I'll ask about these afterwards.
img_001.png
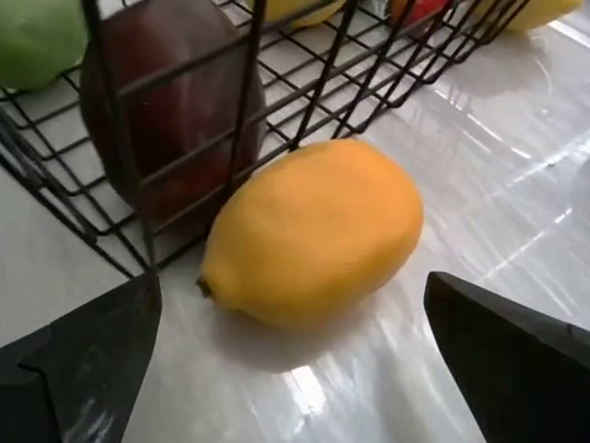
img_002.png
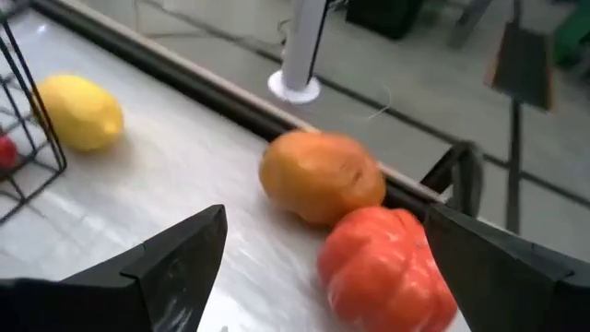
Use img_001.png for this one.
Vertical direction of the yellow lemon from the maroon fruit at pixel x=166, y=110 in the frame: down
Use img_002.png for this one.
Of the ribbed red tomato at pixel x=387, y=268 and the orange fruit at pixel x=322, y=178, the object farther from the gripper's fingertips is the orange fruit.
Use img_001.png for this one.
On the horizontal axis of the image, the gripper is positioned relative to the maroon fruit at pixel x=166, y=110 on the right.
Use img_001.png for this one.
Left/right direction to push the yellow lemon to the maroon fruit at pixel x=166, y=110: left.
